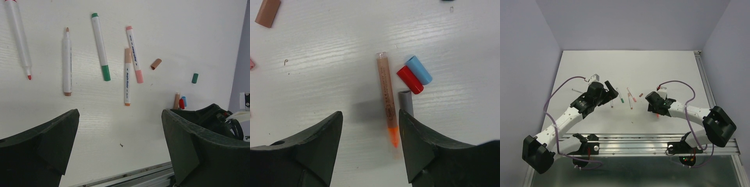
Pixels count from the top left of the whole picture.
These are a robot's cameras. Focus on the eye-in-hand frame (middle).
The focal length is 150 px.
- depth from camera for the brown-barrelled pen at (x=386, y=99)
Use millimeters. Number only.
= 166
- How far are you from the blue cap at (x=418, y=70)? Measure from the fingertips. Use millimeters. Number only.
= 64
- State the distance between the gripper fingertips and the grey cap at (x=406, y=102). Use millimeters. Number only.
= 41
